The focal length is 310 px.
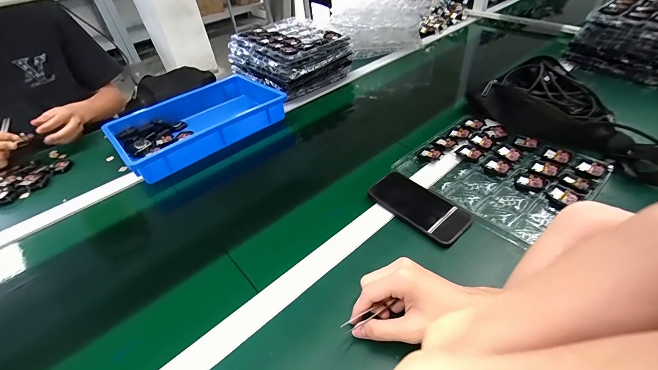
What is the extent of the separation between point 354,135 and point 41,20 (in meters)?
0.925

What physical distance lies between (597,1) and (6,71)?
251.1cm

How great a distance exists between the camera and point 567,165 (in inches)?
21.63

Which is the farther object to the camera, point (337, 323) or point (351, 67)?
point (351, 67)

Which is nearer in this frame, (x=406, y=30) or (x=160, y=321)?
(x=160, y=321)

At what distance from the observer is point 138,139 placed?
728 mm

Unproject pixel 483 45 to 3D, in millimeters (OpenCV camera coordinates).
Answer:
(703, -636, 1418)

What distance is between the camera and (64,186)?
669mm

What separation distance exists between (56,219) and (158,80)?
426 millimetres

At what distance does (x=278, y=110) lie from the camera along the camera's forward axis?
2.509 feet

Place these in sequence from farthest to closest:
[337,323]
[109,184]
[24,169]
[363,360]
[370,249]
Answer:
[24,169] > [109,184] > [370,249] > [337,323] > [363,360]

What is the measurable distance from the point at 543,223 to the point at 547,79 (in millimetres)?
320

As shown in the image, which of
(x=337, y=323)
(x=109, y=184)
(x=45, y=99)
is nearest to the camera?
(x=337, y=323)

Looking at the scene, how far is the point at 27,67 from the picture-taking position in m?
0.850

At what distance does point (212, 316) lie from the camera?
417mm

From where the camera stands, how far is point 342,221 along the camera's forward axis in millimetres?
563

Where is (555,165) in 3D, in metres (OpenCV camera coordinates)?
(0.391, -0.033, 0.538)

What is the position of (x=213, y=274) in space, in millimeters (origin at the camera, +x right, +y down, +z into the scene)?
(-173, 134, 465)

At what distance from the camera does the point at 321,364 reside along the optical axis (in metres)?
0.367

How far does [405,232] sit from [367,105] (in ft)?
2.201

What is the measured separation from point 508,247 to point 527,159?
8.34 inches

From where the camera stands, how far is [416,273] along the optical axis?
0.345 m

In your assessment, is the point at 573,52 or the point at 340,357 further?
the point at 573,52
